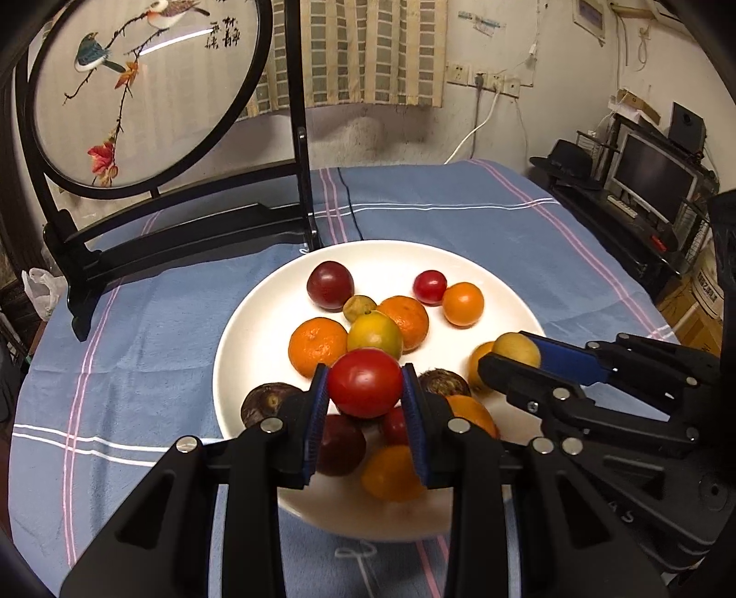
The physical width of the red tomato seen at (364, 381) comes out to 1 inch.
The distance from the camera to the white plate is 8 inches.
Looking at the red tomato seen at (364, 381) and the orange seen at (320, 339), the camera sits closer to the red tomato.
